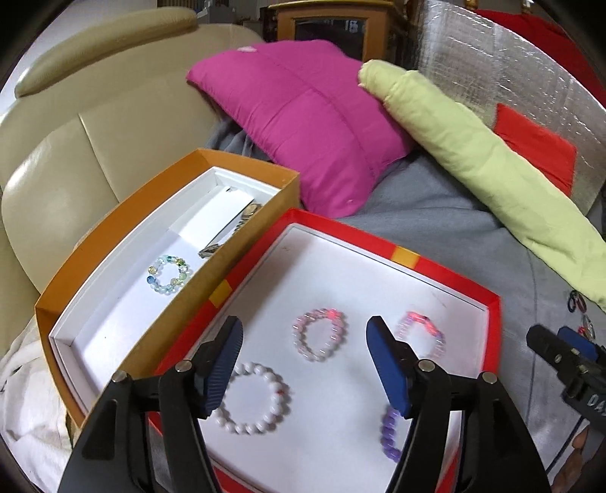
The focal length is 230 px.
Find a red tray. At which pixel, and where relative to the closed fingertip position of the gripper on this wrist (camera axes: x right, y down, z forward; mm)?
[402, 255], offset (105, -40, 99)

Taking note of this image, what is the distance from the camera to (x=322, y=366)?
18.5 centimetres

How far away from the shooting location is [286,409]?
163 mm

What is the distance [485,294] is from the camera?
7.64 inches

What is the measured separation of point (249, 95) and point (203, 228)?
0.683ft

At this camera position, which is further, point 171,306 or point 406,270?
point 406,270

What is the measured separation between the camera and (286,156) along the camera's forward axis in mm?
291

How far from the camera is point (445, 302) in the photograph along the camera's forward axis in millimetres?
216

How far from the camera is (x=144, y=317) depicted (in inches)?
8.25

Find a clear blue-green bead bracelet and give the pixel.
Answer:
(169, 274)

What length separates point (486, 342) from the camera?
6.93 inches

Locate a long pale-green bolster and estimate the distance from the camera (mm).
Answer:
[474, 163], 277 mm

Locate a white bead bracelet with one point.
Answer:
[250, 398]

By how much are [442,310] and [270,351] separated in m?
0.180

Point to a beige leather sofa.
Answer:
(57,152)

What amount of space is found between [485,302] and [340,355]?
6.96 inches

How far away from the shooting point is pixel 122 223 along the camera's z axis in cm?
25.4

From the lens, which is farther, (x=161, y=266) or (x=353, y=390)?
(x=161, y=266)

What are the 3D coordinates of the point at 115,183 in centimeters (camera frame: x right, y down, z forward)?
(-29.2, -11.9, 26.2)

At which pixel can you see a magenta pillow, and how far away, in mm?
[303, 125], 282 mm

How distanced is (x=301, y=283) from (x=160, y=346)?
152 mm

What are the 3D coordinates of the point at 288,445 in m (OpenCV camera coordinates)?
(-0.011, 0.149, 0.143)

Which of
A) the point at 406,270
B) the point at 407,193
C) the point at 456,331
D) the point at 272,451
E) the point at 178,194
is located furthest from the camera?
the point at 407,193
